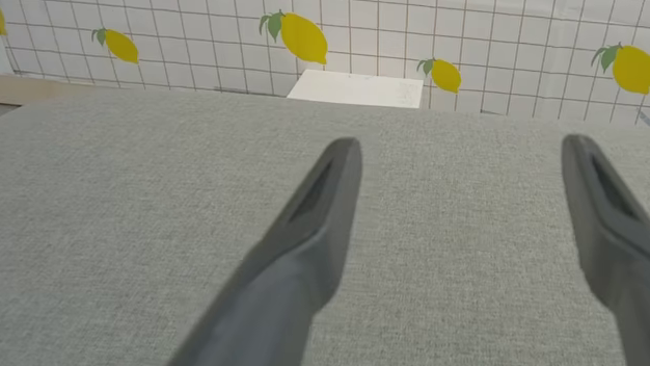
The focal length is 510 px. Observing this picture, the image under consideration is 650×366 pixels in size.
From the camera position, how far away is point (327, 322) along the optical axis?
0.774 feet

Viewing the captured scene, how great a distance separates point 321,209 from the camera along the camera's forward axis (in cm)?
8.8

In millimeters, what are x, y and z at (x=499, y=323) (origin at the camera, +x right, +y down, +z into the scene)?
(77, 63, 225)

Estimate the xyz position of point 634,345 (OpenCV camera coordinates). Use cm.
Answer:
(4.4, 2.4, 6.9)

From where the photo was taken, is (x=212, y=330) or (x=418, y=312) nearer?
(x=212, y=330)

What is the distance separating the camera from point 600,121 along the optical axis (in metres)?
0.854

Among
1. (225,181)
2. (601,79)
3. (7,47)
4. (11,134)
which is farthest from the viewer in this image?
(7,47)

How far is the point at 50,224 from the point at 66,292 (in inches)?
2.29

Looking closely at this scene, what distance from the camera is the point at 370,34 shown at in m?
0.862

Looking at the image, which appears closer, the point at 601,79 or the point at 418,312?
the point at 418,312

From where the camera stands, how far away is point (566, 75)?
0.820m

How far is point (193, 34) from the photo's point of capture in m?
0.942

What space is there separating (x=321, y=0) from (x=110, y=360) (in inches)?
28.45

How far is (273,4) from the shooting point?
0.872 metres

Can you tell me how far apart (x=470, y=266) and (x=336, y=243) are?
18.0 centimetres

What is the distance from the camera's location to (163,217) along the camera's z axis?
30.3 centimetres

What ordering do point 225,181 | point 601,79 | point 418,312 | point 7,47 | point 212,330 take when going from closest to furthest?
point 212,330, point 418,312, point 225,181, point 601,79, point 7,47

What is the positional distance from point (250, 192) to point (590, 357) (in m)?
0.200

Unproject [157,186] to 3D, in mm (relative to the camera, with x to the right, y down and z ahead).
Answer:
(-97, 0, 328)

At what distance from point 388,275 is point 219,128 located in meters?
0.188

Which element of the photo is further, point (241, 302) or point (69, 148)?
point (69, 148)

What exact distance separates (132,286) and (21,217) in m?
0.093

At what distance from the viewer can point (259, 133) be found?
1.229 ft
